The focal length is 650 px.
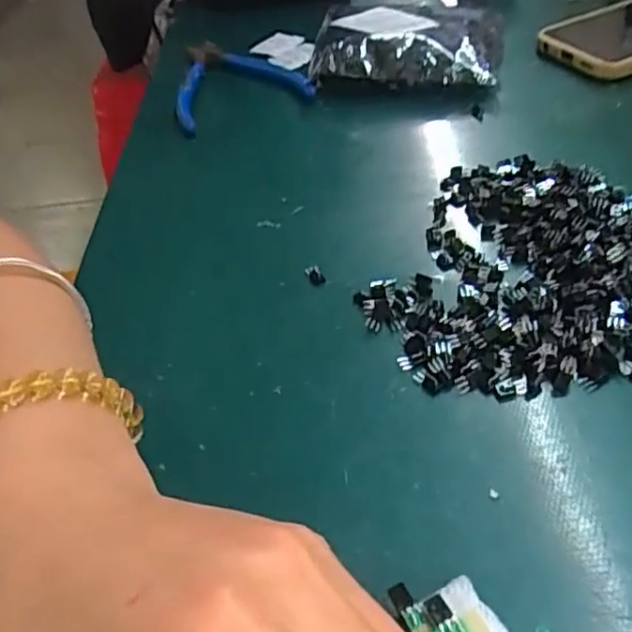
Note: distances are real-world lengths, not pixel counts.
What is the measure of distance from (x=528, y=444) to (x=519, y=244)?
0.114 metres

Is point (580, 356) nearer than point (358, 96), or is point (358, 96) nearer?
point (580, 356)

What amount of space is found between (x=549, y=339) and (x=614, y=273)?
5.1cm

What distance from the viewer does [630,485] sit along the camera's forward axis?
0.221m

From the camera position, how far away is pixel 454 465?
233mm

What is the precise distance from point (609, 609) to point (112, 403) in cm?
16.6

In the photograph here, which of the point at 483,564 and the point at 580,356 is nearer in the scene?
the point at 483,564

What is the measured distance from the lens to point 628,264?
293mm

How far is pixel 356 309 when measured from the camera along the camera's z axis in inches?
11.71

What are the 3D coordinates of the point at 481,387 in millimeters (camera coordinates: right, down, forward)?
(66, 28, 257)

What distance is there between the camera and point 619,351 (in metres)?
0.259

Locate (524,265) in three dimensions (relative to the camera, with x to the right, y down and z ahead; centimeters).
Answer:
(9.7, -2.3, 30.3)

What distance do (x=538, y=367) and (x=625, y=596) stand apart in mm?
90

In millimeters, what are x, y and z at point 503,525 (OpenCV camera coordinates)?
(62, 70, 216)

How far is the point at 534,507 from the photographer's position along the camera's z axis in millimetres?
218

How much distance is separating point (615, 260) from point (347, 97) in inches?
8.97

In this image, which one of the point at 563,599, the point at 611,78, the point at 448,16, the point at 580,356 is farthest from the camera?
the point at 448,16

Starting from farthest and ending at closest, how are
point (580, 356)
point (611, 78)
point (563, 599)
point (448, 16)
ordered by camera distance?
point (448, 16) > point (611, 78) > point (580, 356) > point (563, 599)

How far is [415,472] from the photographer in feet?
0.762

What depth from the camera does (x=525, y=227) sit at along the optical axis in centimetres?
32.0

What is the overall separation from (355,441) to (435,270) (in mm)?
106

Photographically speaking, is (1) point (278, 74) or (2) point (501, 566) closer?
(2) point (501, 566)

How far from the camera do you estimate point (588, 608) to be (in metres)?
0.192
